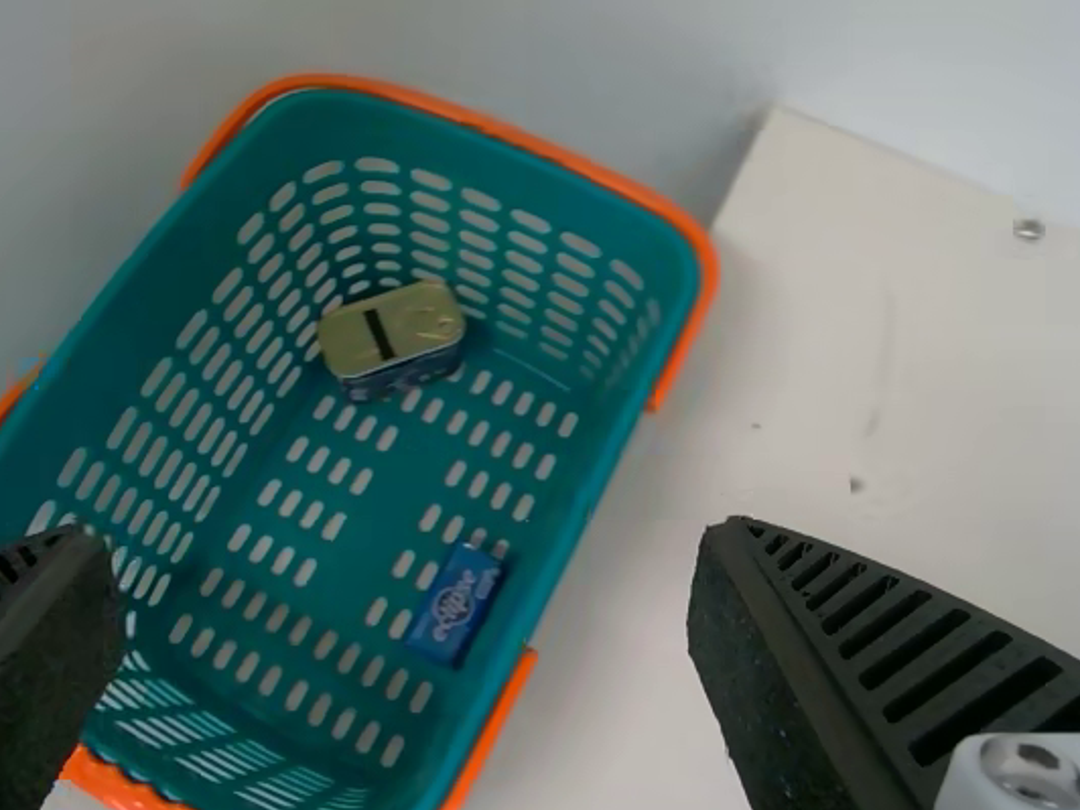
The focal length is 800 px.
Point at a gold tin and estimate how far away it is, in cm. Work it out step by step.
Location: (392, 329)
Edge pixels: (323, 360), (465, 318)
Span in the image = sqrt((465 - 323)**2 + (360 - 318)**2) = 148 px
Physical span ~ 10.3 cm
Distance from the camera = focal length * physical span / span in the image = 800 * 10.3 / 148 = 55.7 cm
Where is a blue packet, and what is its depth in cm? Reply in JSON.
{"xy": [453, 603], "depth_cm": 51.4}
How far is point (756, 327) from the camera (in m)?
0.454
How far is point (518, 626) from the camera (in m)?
0.328
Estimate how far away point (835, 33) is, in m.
0.453
